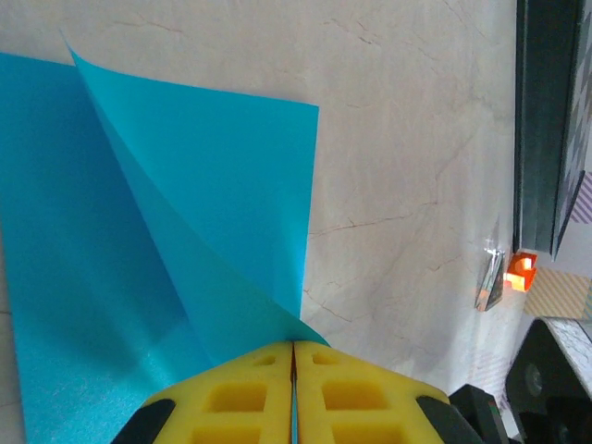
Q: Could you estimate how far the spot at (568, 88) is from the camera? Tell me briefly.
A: The estimated depth of the spot at (568, 88) from the camera is 31.1 centimetres.
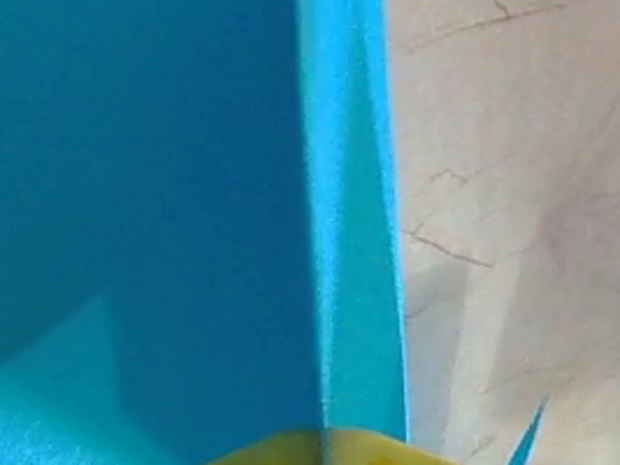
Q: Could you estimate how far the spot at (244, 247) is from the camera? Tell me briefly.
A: The estimated depth of the spot at (244, 247) from the camera is 12.4 centimetres.
